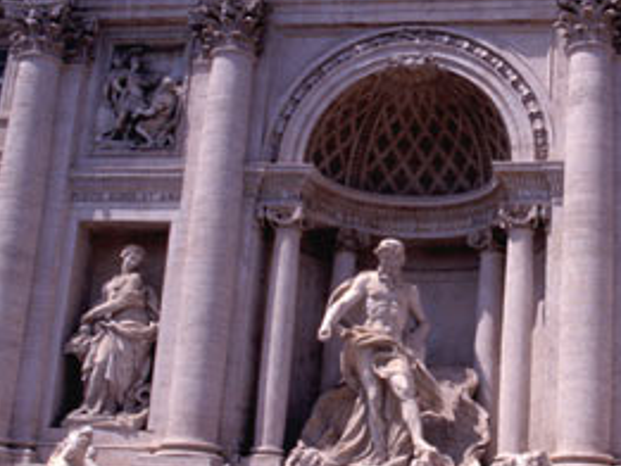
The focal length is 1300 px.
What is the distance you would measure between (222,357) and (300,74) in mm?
5351

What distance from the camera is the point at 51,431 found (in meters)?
22.9

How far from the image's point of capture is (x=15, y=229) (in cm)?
2356

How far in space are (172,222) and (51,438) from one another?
14.1ft

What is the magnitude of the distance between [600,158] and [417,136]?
4382 millimetres

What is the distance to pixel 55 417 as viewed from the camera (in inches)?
911

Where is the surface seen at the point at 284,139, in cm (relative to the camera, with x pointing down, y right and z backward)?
(-167, -45, -2337)

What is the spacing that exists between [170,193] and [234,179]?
4.82 feet

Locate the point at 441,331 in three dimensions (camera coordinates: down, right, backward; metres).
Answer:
(1.82, 2.41, -23.87)

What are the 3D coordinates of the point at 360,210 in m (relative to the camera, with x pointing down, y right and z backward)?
(-0.42, 0.93, -24.24)

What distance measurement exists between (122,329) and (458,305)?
604cm

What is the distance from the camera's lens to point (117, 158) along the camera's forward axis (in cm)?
2428

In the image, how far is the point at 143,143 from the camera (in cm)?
2434

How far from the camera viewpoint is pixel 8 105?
2598 cm

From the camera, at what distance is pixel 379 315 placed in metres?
21.4

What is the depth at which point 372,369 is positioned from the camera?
21.3m

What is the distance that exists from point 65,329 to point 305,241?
4539mm

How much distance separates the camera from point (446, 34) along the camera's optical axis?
2332cm
